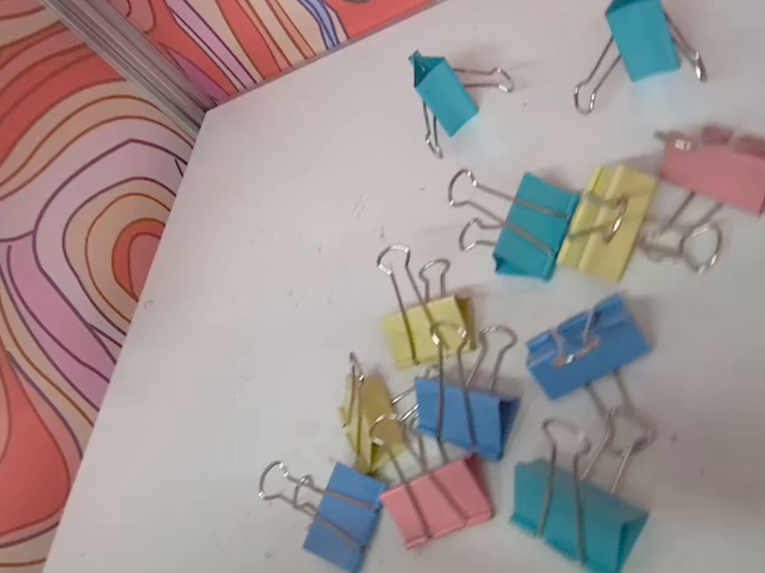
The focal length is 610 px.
If you widened the canvas to add room next to the pink clip at pixel (x=740, y=171) on the side away from the yellow clip at pixel (x=619, y=197), which edge would you extend, right or left?
(a) left (b) right
Answer: b
If this photo were flipped top-to-bottom, would the yellow clip at pixel (x=619, y=197) be to the right or left of the pink clip at pixel (x=740, y=171)?
(a) right (b) left
Answer: b
With y pointing up, when moving the mouse from the yellow clip at pixel (x=619, y=197) to the blue clip at pixel (x=594, y=343), is the vertical offset positive or negative?
(a) negative (b) positive
Answer: a
Hooking the blue clip at pixel (x=594, y=343) and towing it rightward across the picture would take it which way, away from the centre or toward the centre?
(a) away from the centre (b) toward the centre
Answer: a
